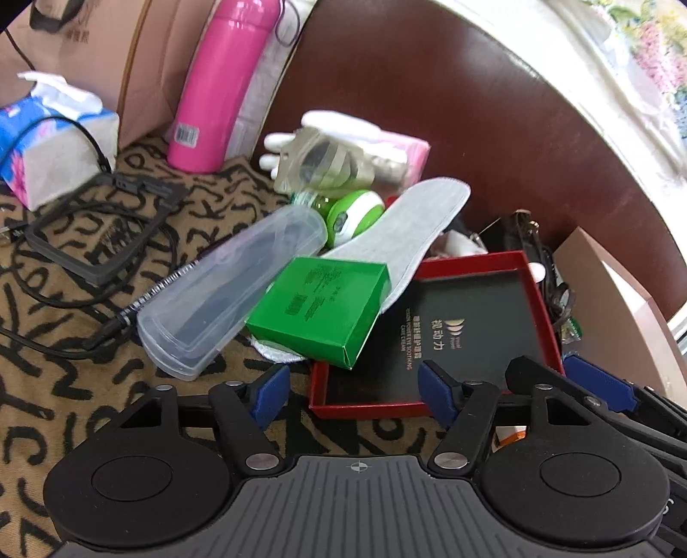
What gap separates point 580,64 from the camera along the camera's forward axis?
23.3 cm

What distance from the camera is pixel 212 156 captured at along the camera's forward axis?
27.4 centimetres

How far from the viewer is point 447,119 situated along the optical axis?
0.949ft

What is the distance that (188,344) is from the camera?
139 mm

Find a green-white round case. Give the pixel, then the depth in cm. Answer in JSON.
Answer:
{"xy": [356, 212], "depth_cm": 24.3}

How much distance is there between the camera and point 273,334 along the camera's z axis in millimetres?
162

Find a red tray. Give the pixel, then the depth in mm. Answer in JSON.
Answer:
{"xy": [541, 313], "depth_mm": 166}

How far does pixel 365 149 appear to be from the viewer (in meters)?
0.27

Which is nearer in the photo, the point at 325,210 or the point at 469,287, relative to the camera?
the point at 469,287

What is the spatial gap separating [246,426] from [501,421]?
7.4 centimetres

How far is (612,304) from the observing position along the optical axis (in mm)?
259

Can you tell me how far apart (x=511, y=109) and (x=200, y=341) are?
0.35m

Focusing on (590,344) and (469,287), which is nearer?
(469,287)

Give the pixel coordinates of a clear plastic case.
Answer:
[232, 287]

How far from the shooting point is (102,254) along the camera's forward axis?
0.16 metres

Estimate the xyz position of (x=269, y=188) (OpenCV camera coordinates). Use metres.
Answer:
(-0.086, -0.102, 0.297)

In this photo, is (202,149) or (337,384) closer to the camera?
(337,384)

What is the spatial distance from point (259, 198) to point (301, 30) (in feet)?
0.59

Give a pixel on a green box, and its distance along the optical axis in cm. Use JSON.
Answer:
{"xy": [320, 310], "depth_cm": 16.2}

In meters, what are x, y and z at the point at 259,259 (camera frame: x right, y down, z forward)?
(-0.058, -0.020, 0.186)

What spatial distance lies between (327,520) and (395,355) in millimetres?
141

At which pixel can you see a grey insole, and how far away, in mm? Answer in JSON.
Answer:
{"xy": [403, 236], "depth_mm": 229}
